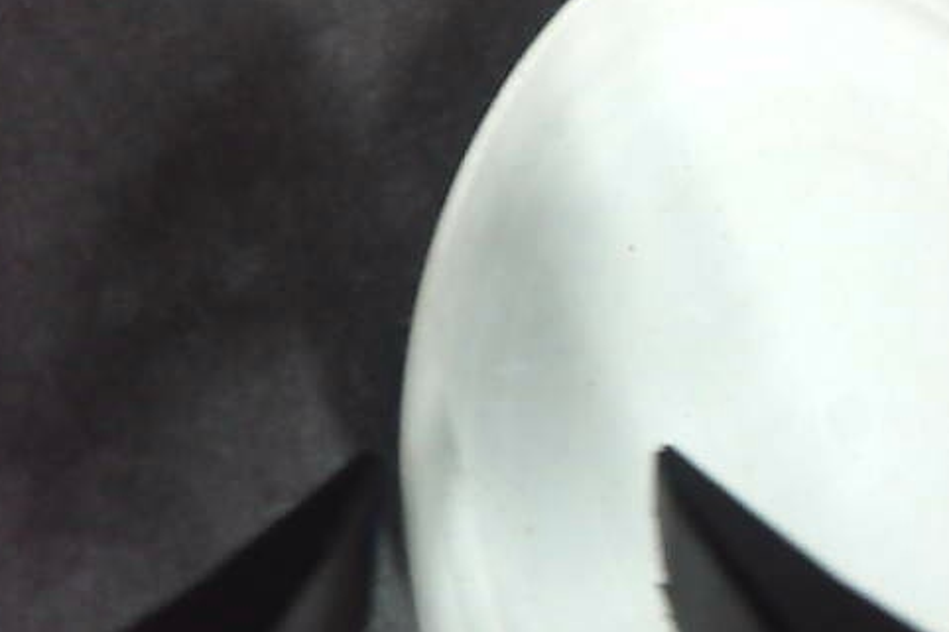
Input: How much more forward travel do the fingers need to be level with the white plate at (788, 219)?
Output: 8.0 centimetres
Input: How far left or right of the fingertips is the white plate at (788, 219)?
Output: right by 5.7 centimetres
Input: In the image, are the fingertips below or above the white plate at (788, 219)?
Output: below
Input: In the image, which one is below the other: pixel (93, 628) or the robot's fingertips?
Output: pixel (93, 628)
